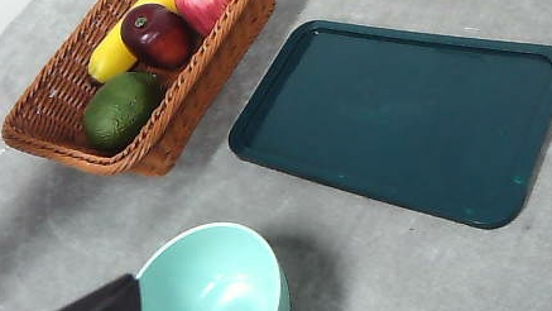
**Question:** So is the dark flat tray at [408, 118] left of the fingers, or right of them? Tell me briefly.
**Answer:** Confirmed: right.

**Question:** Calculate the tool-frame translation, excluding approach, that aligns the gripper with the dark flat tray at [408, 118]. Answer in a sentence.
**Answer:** You'd move 4.9 cm to the right and 6.9 cm down.

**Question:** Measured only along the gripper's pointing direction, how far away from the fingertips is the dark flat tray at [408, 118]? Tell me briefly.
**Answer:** About 34.1 cm.

